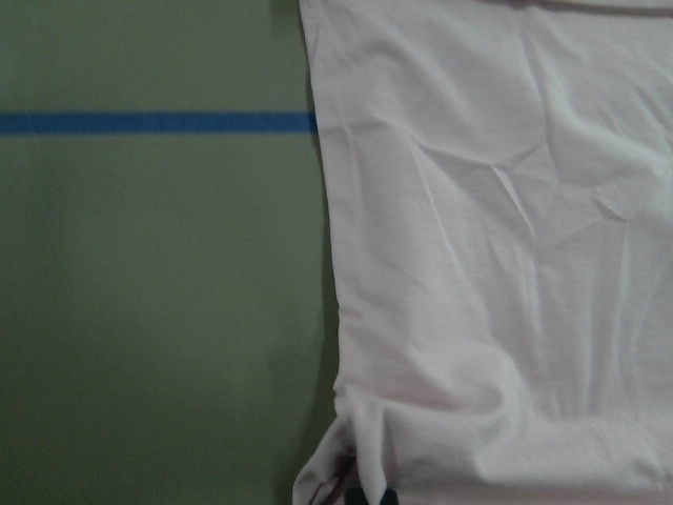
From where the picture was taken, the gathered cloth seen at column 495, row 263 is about 21 centimetres away.
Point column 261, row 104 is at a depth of 21 centimetres.
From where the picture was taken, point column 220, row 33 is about 22 centimetres away.
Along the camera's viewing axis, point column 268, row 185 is 20 centimetres out.
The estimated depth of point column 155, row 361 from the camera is 18 centimetres.
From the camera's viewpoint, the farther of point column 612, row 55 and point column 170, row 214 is point column 612, row 55.
